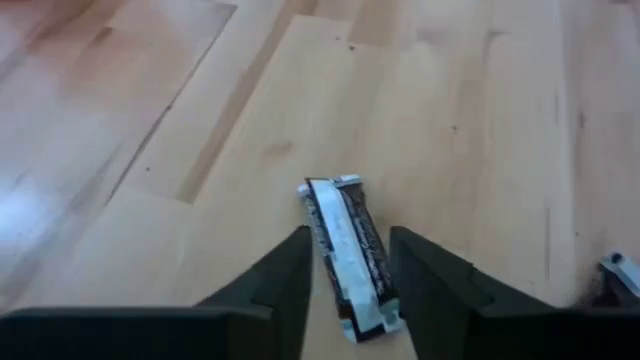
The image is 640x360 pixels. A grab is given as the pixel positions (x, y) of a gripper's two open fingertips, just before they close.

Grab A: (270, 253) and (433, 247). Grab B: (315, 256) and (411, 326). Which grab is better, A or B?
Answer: A

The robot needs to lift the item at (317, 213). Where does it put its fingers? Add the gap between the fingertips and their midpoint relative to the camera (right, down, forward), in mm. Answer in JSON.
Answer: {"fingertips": [[297, 265], [401, 233]], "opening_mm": 48, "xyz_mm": [12, 29, 142]}

